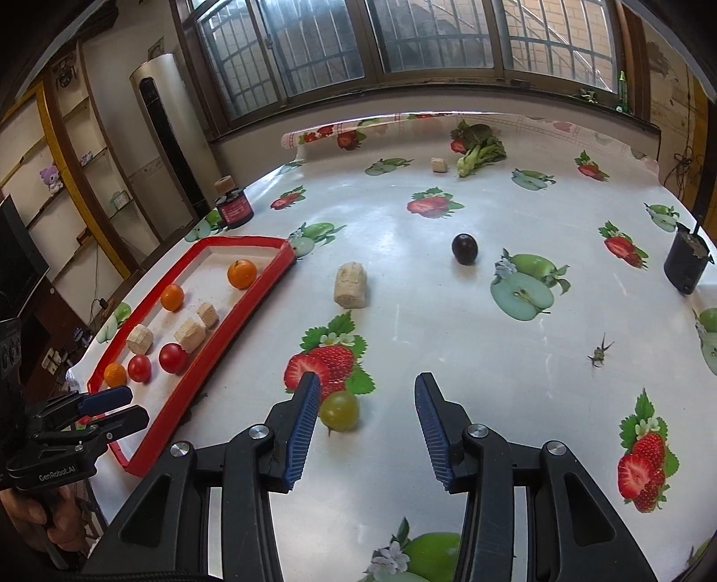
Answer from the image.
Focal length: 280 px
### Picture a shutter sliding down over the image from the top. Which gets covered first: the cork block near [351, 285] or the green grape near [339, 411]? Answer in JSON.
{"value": "the cork block"}

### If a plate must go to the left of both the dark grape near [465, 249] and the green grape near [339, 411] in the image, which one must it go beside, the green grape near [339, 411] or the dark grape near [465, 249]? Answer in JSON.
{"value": "the green grape"}

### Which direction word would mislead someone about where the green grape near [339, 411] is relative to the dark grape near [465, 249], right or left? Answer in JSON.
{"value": "right"}

